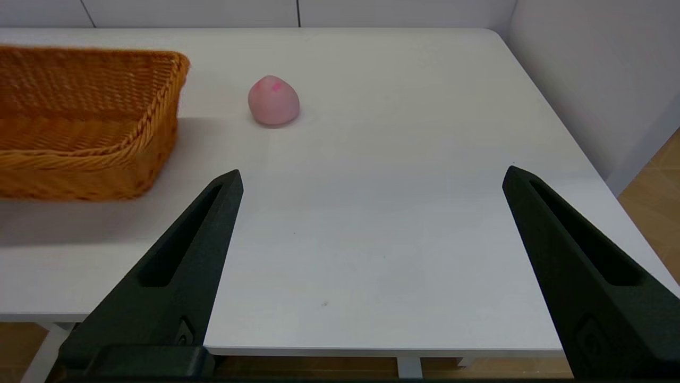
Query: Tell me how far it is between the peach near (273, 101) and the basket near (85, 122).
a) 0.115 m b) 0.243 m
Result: b
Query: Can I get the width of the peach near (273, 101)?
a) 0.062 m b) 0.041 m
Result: a
